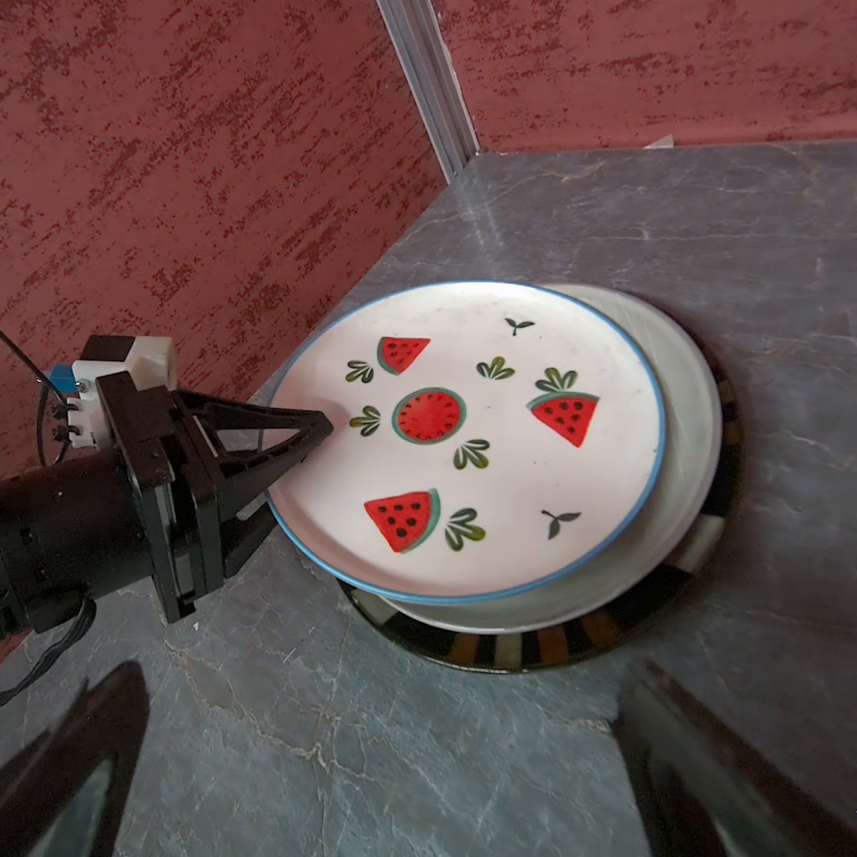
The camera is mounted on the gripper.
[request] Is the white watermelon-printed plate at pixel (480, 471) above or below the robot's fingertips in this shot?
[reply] above
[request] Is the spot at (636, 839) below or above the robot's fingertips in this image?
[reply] below
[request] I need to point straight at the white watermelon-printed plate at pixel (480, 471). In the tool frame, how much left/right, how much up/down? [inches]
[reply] right by 2.0 in / down by 1.7 in
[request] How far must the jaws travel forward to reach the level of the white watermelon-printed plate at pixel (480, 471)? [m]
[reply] 0.144 m
